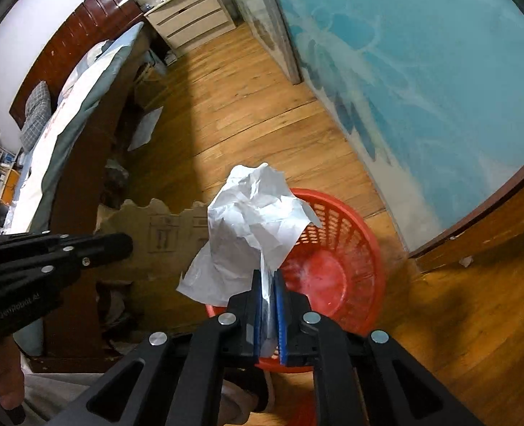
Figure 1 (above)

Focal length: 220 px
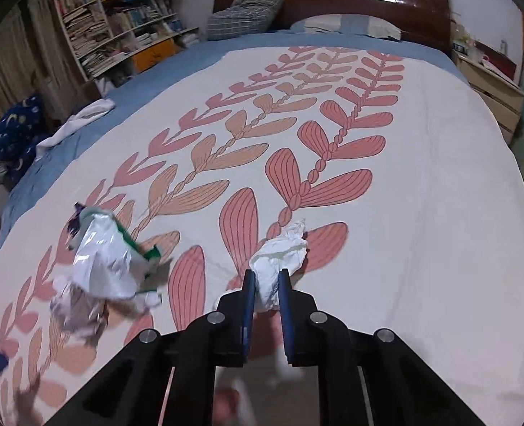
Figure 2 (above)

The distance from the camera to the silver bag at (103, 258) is 4.1 inches.
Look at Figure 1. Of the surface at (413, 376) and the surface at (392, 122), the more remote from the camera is the surface at (392, 122).
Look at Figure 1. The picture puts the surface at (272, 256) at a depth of 4.7 inches.
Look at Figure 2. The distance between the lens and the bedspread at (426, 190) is 5.3 inches.
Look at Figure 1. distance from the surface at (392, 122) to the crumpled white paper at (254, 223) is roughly 14.7 inches
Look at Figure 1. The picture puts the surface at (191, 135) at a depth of 35.1 inches.
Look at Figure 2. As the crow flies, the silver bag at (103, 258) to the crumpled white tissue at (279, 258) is 4.2 inches.
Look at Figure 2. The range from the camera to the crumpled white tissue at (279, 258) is 4.9 inches.
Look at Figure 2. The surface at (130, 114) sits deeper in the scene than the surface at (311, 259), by 12.2 inches.
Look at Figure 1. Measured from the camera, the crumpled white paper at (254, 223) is 5.0 inches away.
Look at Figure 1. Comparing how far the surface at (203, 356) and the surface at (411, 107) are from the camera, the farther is the surface at (411, 107).
